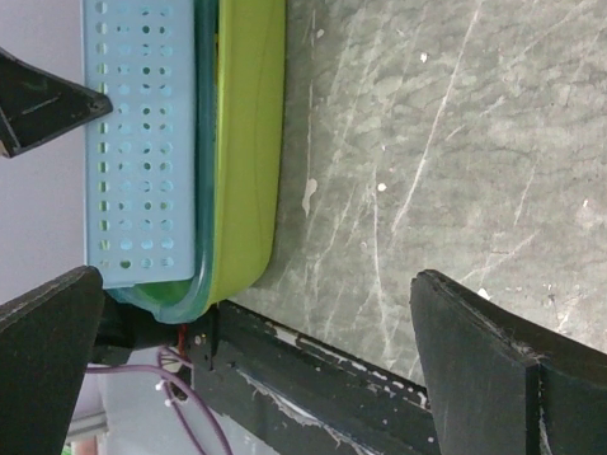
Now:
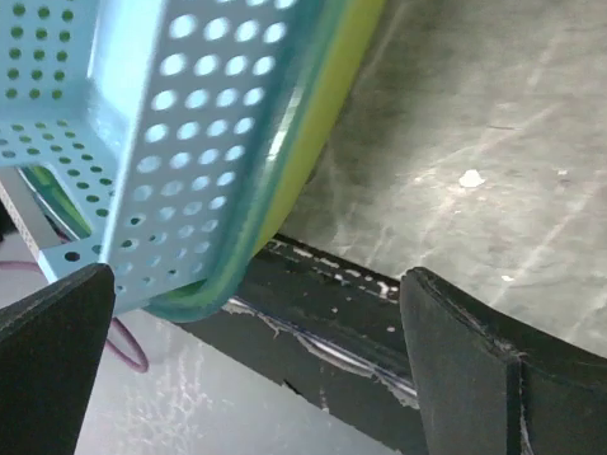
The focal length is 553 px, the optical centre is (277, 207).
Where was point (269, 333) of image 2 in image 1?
[332, 445]
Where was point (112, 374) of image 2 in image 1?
out of view
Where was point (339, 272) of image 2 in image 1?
[387, 384]
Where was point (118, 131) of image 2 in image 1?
hidden
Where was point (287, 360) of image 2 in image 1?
out of view
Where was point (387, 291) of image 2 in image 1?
[426, 402]
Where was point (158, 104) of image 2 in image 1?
moved
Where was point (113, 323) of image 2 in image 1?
[211, 438]
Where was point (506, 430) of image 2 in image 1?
on the gripper
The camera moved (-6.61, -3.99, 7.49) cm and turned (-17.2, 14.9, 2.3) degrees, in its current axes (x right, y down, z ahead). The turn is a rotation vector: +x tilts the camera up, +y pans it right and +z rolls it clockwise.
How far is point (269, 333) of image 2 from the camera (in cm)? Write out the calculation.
Match in image 1: (332, 445)
Lens distortion: small
With the camera's turn undone = (332, 445) rotated by (17.2, -14.9, -2.3) degrees = (193, 267)
Parallax in x = 193 - 269 = -76 px
Pixels from centre = 193 - 277 = -84 px
Depth = (focal length * move right - pixels from centre * move ahead) / parallax = (553 * (-6.61) - (-84) * 7.49) / (-76) = (-3655.33 - (-629.16)) / (-76) = -3026.17 / (-76) = 39.8 cm
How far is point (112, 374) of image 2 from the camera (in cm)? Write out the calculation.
Match in image 1: out of view, so can't triangulate
Depth by eye: about 58.4 cm
